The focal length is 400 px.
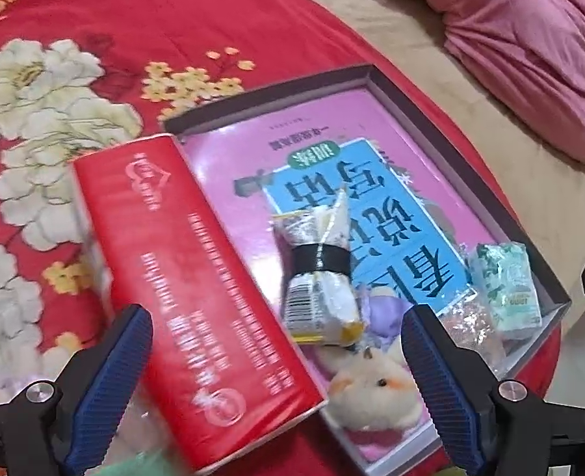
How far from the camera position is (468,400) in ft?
0.252

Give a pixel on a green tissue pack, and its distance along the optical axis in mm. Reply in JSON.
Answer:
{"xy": [506, 288], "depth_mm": 273}

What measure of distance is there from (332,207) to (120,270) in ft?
0.490

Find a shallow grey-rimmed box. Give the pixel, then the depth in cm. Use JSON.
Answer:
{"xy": [461, 171], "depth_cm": 33.9}

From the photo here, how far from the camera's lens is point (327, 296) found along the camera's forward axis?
240 mm

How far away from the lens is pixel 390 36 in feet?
1.570

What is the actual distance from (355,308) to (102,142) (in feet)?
0.798

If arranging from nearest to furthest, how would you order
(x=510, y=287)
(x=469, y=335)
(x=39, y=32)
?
1. (x=469, y=335)
2. (x=510, y=287)
3. (x=39, y=32)

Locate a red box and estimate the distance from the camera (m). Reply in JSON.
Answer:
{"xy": [191, 298], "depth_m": 0.182}

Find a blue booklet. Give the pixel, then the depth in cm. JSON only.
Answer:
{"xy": [379, 207], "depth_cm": 32.5}

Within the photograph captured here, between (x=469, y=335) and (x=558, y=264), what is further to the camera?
(x=558, y=264)

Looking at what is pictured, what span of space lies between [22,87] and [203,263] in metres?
0.310

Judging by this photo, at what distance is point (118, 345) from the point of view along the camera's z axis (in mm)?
95

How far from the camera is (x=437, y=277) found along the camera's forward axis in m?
0.302

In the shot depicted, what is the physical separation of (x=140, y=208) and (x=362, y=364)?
0.498 ft

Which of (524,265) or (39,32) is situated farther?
(39,32)

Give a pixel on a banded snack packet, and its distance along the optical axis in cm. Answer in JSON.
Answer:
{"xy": [321, 272], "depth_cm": 25.0}

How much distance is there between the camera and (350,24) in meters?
0.477

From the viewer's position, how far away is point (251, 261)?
0.935ft

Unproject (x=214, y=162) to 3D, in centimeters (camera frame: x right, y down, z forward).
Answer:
(-6.2, -6.0, 31.5)

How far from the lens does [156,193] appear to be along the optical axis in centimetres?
20.4

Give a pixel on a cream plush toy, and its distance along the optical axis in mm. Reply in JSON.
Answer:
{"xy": [376, 392], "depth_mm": 217}

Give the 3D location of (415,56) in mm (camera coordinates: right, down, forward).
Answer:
(161, -231, 464)
